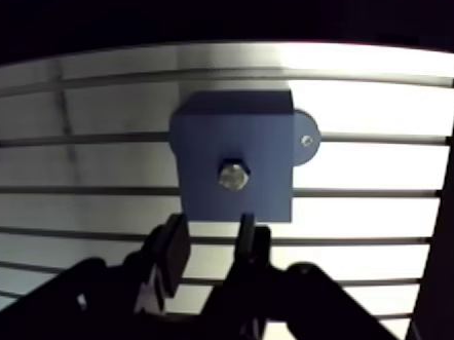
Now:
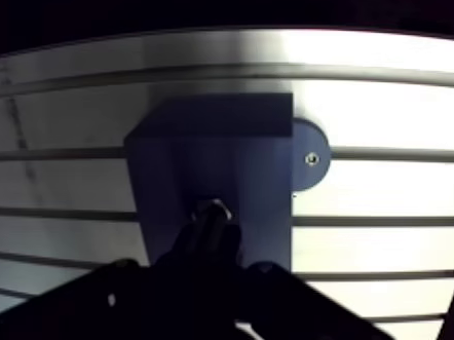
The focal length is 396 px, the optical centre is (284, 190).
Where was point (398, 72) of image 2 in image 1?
[370, 74]
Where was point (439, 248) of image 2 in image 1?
[408, 217]
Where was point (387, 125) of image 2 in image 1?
[363, 115]
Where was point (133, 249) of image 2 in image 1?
[157, 219]
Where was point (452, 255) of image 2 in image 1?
[420, 224]
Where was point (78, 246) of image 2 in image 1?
[109, 219]
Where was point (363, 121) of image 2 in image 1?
[344, 112]
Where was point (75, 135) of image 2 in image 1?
[116, 122]
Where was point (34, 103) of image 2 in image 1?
[81, 95]
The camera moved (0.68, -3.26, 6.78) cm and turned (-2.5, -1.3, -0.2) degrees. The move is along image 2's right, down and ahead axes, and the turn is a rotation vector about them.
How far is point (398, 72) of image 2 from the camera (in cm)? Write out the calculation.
In image 1: (370, 74)
Lens distortion: too large to triangulate
Estimated depth ≈ 21.8 cm
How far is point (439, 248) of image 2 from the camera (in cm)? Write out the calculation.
In image 1: (408, 217)
Lens distortion: too large to triangulate
Estimated depth ≈ 27.2 cm
